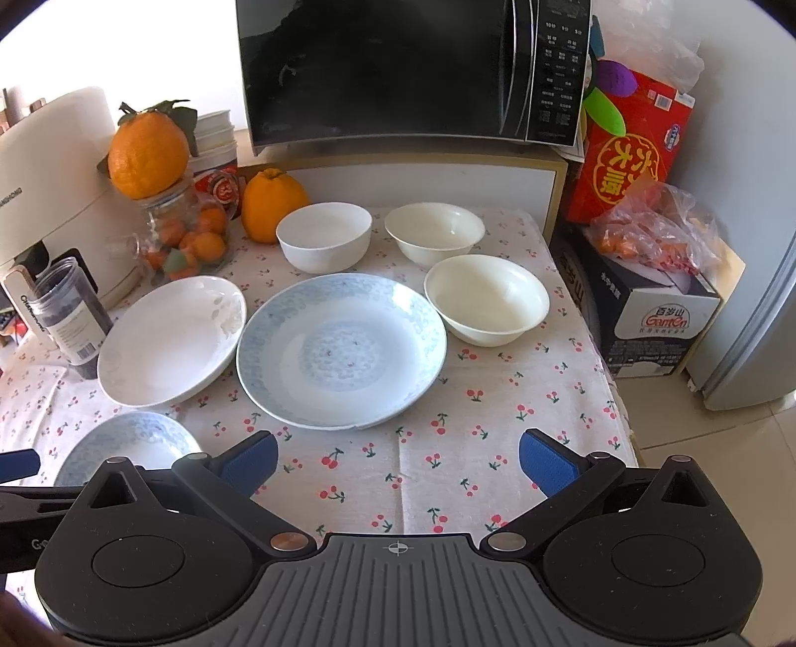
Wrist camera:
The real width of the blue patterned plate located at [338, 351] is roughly seventeen centimetres.
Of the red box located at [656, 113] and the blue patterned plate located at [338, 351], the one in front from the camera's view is the blue patterned plate.
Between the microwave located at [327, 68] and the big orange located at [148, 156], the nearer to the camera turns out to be the big orange.
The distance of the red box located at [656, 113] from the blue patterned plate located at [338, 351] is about sixty-nine centimetres.
